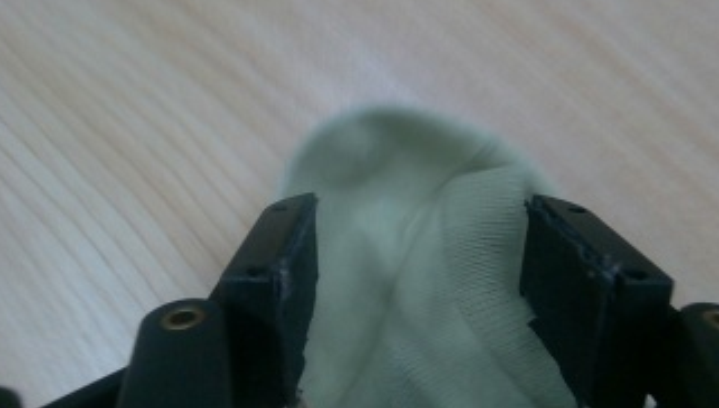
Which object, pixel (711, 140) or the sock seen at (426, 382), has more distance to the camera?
pixel (711, 140)

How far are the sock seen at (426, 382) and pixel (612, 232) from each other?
0.041 metres

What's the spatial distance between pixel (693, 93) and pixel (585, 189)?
0.051 metres

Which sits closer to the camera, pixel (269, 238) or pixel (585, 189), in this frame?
pixel (269, 238)

